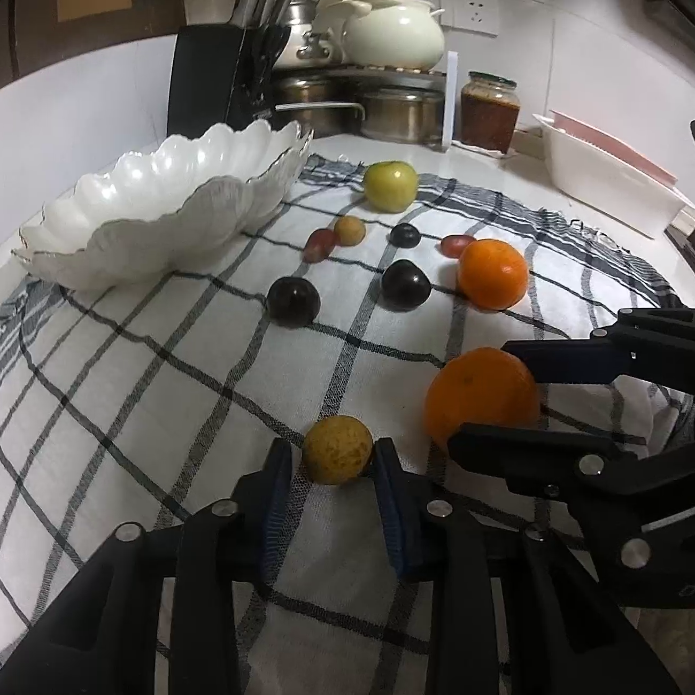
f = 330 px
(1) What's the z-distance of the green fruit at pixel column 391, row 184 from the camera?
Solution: Estimated at 23.3 centimeters.
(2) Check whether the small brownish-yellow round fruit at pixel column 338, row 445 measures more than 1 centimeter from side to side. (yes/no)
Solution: Yes
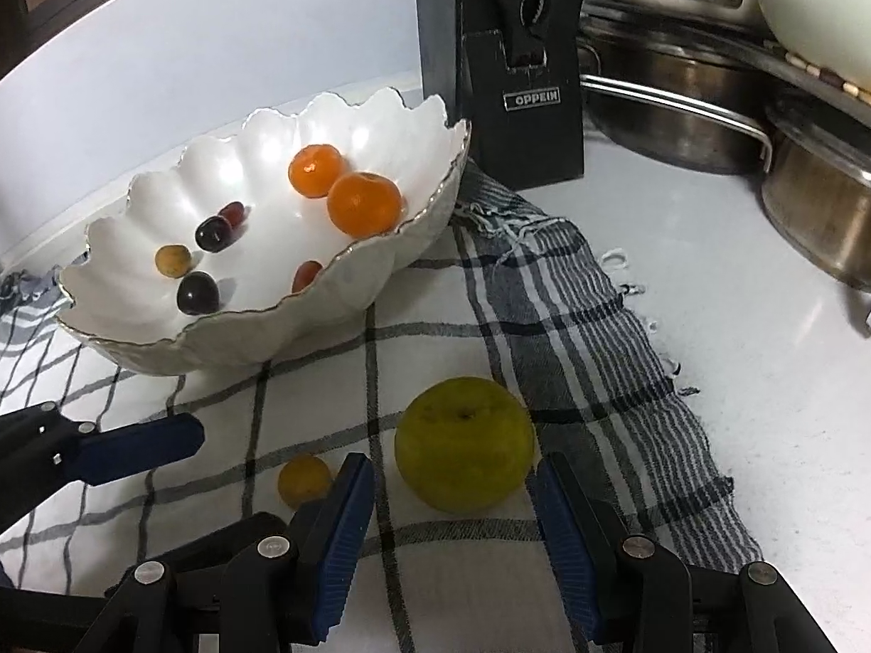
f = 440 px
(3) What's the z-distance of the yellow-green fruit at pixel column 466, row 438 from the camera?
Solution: Estimated at 13.4 centimeters.
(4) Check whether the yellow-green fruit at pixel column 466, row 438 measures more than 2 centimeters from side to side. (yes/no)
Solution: Yes
